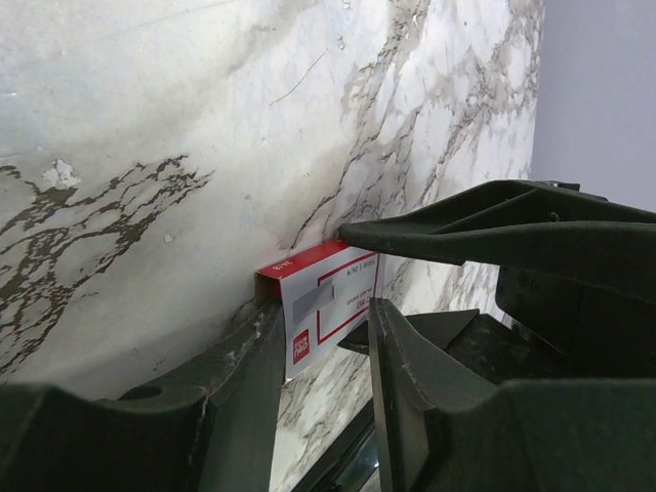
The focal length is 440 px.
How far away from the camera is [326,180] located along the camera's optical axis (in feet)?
0.559

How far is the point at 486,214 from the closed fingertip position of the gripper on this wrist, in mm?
71

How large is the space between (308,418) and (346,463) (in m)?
0.037

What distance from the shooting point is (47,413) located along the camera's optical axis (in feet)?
0.110

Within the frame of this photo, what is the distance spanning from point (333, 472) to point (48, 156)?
0.560 ft

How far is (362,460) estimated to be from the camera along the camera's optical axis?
8.24 inches

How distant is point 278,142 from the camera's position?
14.3cm

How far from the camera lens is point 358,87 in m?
0.180

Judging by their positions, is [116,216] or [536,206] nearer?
[116,216]

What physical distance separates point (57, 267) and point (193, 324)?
0.134ft

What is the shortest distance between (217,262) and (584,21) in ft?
1.939

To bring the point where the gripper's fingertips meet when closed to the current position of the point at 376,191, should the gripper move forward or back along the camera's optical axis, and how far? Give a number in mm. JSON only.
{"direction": "forward", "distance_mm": 59}

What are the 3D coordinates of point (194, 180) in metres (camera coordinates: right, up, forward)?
(-0.035, 0.017, 0.117)

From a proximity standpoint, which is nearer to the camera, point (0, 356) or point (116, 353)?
point (0, 356)

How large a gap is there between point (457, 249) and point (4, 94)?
0.126 m

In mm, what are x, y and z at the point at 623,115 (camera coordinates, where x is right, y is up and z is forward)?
(379, 168, 546)

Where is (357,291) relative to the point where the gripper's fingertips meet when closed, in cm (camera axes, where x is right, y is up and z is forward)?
(1.2, 0.2, 3.5)

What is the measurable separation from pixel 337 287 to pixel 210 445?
114 millimetres

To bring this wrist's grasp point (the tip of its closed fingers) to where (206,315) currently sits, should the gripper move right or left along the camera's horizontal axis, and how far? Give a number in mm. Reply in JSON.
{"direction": "left", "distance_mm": 35}

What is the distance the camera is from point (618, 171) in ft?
1.905

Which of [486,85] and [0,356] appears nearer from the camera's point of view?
[0,356]

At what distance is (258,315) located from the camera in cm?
12.3

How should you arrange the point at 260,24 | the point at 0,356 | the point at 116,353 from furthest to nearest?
the point at 260,24 → the point at 116,353 → the point at 0,356

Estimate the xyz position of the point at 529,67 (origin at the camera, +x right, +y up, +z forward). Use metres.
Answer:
(0.224, 0.198, 0.480)

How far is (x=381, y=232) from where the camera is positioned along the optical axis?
166mm

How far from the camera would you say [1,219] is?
8.2 cm

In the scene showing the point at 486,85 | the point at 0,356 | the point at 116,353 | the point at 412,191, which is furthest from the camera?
the point at 486,85
